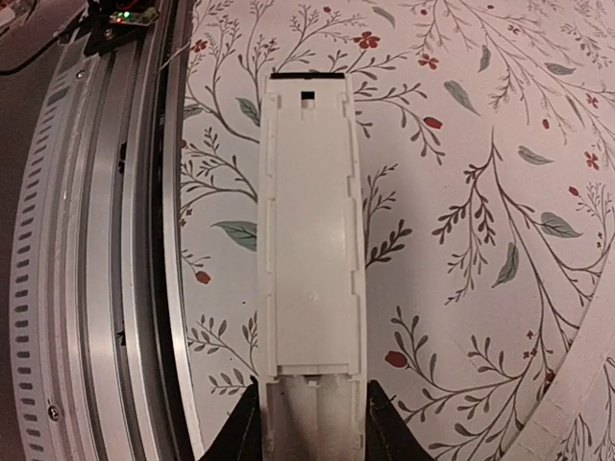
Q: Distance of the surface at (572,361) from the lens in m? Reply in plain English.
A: The camera sees the surface at (572,361) at a depth of 0.125 meters.
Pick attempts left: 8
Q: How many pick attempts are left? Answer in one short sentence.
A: There are 8 pick attempts left.
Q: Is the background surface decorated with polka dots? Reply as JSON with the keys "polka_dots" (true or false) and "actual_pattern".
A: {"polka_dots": false, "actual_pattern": "leafy branches with small red flowers"}
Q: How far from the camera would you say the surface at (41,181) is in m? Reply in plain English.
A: From the viewpoint of this photo, the surface at (41,181) is 0.196 meters away.
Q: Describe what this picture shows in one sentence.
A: A long, pale rectangular object stretches up from between dark gripper tips at the bottom edge, against a botanical-patterned surface with grooved silvery rails on the left.
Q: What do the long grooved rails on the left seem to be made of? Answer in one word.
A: Metal
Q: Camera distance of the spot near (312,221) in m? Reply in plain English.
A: Along the camera's viewing axis, the spot near (312,221) is 0.085 meters out.
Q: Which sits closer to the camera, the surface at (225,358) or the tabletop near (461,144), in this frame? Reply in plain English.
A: Comparing how far the surface at (225,358) and the tabletop near (461,144) are from the camera, the nearer is the surface at (225,358).
